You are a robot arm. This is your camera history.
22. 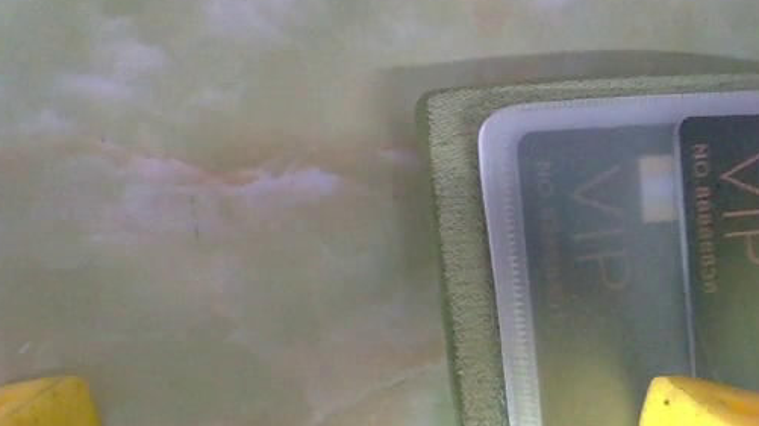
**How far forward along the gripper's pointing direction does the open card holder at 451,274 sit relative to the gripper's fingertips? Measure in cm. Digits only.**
0.8

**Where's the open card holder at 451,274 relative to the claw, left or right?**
right

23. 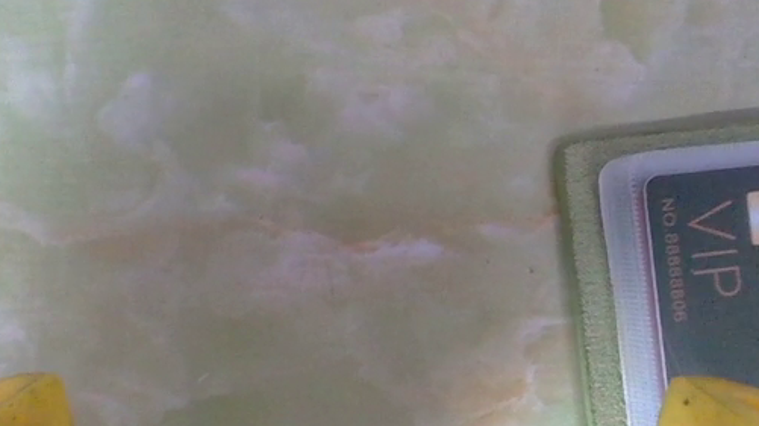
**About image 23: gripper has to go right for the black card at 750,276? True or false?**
true

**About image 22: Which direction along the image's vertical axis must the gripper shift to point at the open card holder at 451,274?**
up

